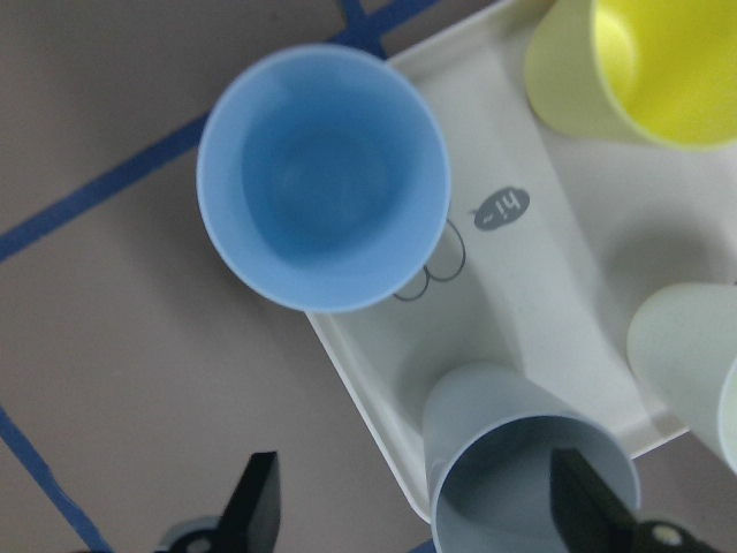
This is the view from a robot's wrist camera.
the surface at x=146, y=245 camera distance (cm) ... 24.1
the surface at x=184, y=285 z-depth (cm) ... 24.5
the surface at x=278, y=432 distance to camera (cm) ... 26.3
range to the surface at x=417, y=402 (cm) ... 26.5
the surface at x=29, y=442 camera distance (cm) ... 25.3
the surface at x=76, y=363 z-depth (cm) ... 24.8
